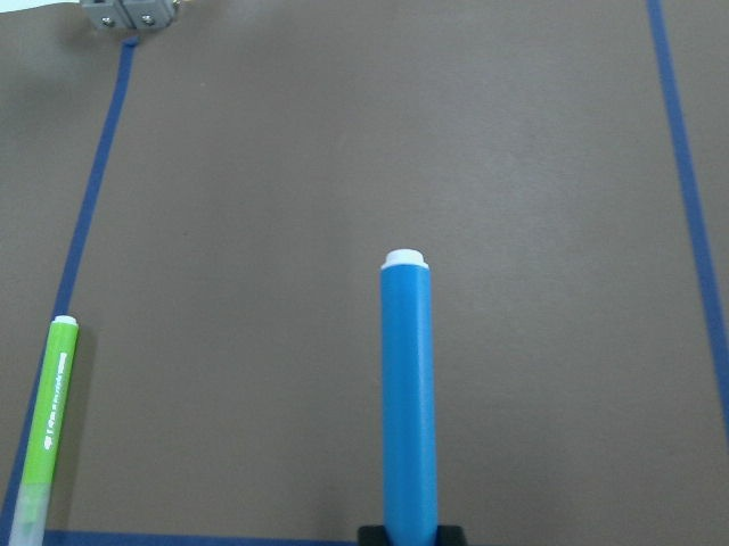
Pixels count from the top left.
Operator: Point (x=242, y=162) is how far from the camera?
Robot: 14.6 inches
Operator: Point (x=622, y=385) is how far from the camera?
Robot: 11.5 inches
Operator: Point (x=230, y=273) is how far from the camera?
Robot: 13.4 inches
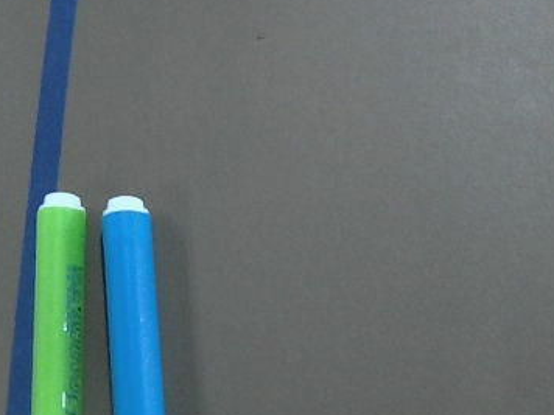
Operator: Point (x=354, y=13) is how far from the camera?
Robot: 10.0 inches
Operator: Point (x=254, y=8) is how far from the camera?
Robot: 10.2 inches
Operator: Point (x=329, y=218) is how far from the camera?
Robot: 9.3 inches
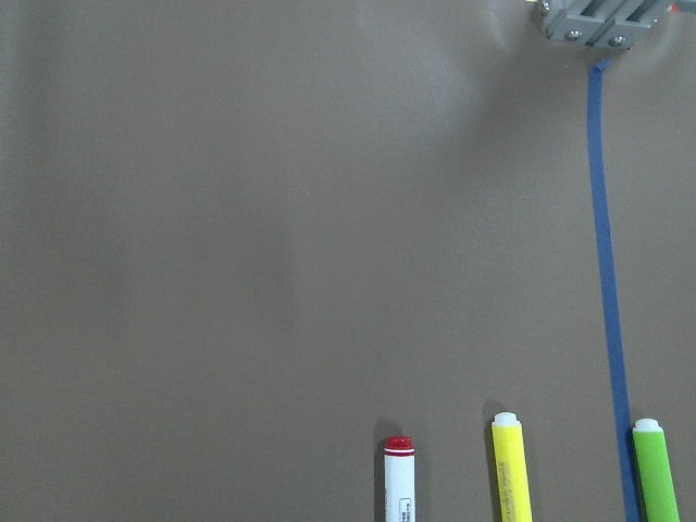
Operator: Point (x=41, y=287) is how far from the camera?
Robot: 10.4 inches
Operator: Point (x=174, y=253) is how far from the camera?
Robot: 11.0 inches
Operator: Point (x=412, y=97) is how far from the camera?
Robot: 12.6 inches
